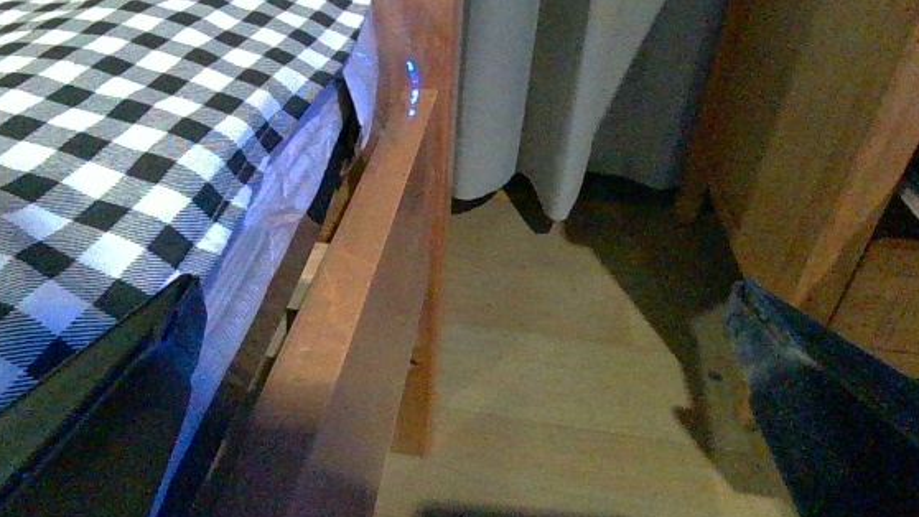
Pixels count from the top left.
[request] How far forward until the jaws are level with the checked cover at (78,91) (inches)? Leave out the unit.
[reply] 4.8
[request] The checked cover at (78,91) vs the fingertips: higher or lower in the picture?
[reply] higher
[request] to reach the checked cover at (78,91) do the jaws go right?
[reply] nope
